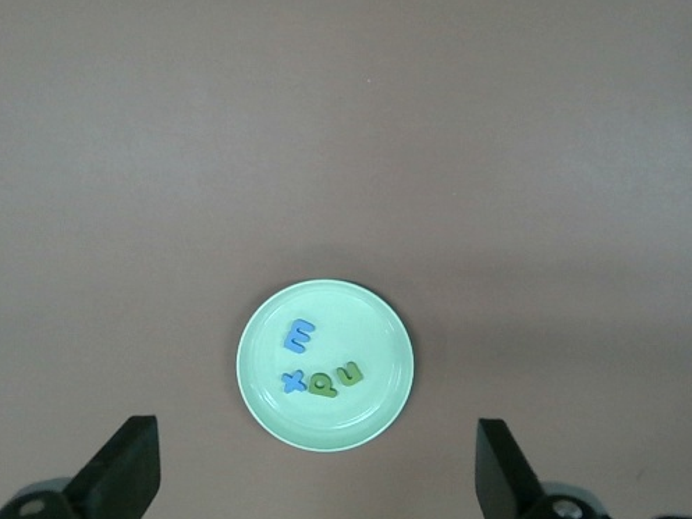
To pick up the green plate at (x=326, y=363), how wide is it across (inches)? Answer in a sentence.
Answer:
To fit around the green plate at (x=326, y=363), the fingers should spread 7.8 inches.
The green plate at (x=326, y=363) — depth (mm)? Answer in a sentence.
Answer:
In camera coordinates, the green plate at (x=326, y=363) has a depth of 628 millimetres.
